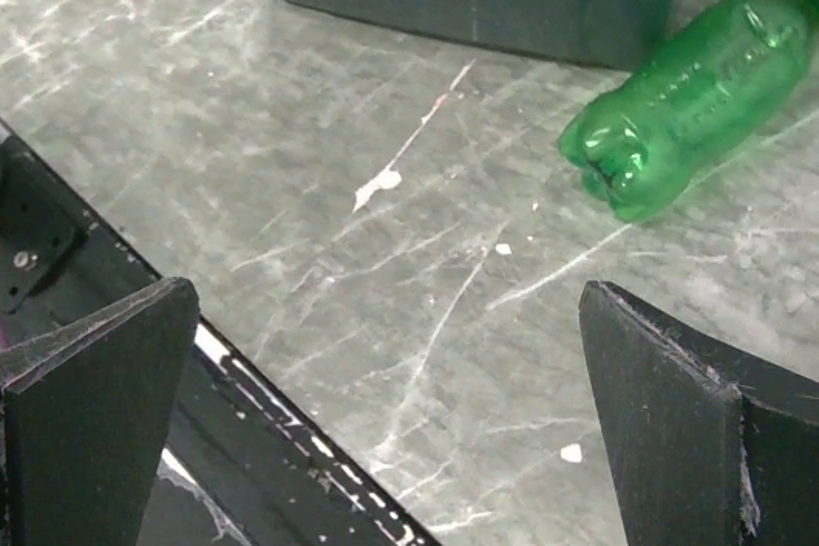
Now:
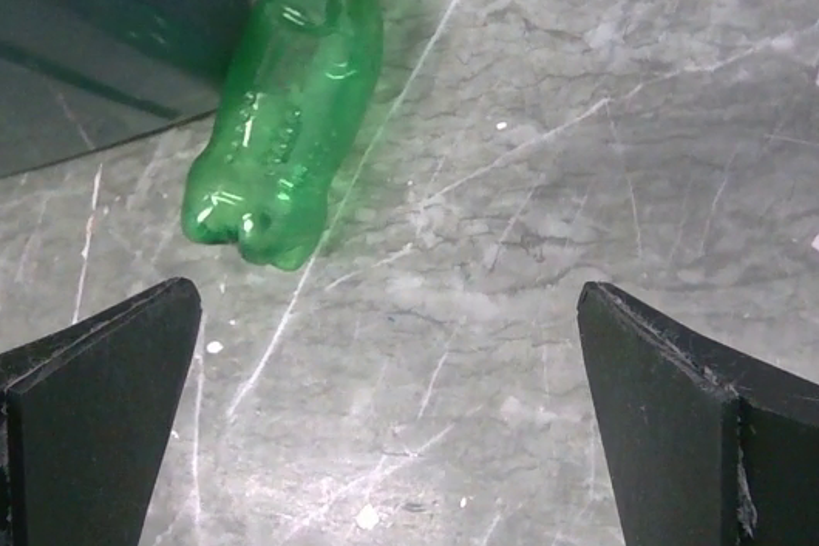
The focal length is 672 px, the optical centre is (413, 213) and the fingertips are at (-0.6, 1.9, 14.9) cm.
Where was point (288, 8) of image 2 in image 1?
[754, 16]
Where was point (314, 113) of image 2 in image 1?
[735, 107]
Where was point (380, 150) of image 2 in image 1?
[735, 170]
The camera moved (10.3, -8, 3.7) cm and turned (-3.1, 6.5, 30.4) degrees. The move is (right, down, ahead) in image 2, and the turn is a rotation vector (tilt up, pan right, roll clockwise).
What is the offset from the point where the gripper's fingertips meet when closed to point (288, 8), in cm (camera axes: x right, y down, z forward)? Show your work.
In image 1: (754, 16)
Lens distortion: small
Corrected for the turn = (754, 16) rotated by (3.1, -6.5, -30.4) degrees = (523, -139)
Shift in x = 523 - 288 = 235 px
Pixels from centre = 523 - 413 = 110 px
Depth = (focal length * move right - pixels from centre * move ahead) / shift = (672 * 10.3 - 110 * 3.7) / 235 = (6921.6 - 407) / 235 = 6514.6 / 235 = 27.7 cm
Right of the camera = (x - centre x) * depth / focal length = (288 - 413) * 27.7 / 672 = -5.2 cm
Down from the camera = (y - centre y) * depth / focal length = (8 - 213) * 27.7 / 672 = -8.5 cm
Offset = (right, down, depth) - fingertips = (-5.2, -8.5, 27.7) - (-0.6, 1.9, 14.9) = (-4.6, -10.4, 12.8) cm
Between the fingers? no
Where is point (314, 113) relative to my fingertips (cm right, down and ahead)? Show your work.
In image 1: (735, 107)
Lens distortion: small
Corrected for the turn = (735, 107) rotated by (3.1, -6.5, -30.4) degrees = (550, -50)
Shift in x = 550 - 314 = 236 px
Pixels from centre = 550 - 413 = 137 px
Depth = (focal length * move right - pixels from centre * move ahead) / shift = (672 * 10.3 - 137 * 3.7) / 236 = (6921.6 - 506.9) / 236 = 6414.7 / 236 = 27.2 cm
Right of the camera = (x - centre x) * depth / focal length = (314 - 413) * 27.2 / 672 = -4.0 cm
Down from the camera = (y - centre y) * depth / focal length = (113 - 213) * 27.2 / 672 = -4.0 cm
Offset = (right, down, depth) - fingertips = (-4.0, -4.0, 27.2) - (-0.6, 1.9, 14.9) = (-3.4, -5.9, 12.3) cm
Between the fingers? no
